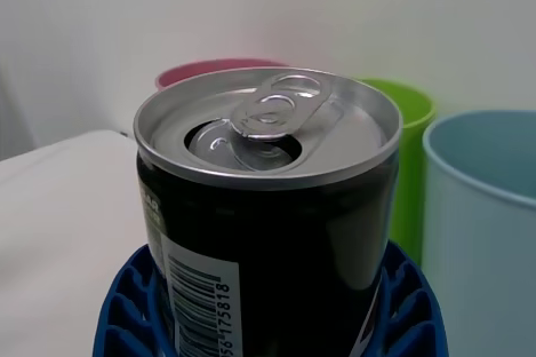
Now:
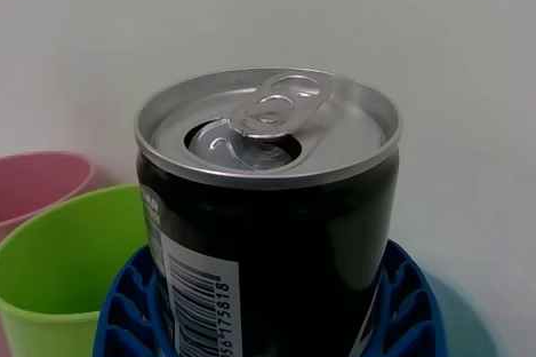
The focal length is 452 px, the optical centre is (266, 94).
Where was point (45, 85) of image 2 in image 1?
[243, 3]
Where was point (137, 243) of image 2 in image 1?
hidden
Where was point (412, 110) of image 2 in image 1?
out of view
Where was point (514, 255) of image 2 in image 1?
out of view
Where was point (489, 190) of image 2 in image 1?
out of view
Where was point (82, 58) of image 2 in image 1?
out of view
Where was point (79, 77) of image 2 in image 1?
out of view
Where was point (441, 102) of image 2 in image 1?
out of view
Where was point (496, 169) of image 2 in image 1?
out of view
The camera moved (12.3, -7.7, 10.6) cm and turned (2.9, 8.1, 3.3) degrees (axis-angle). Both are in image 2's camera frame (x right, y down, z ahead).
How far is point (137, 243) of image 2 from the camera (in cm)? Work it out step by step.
Same point in image 1: hidden, so can't triangulate
Depth ~ 40.6 cm
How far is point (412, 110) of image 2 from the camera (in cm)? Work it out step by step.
Same point in image 1: out of view, so can't triangulate
Depth ~ 28.3 cm
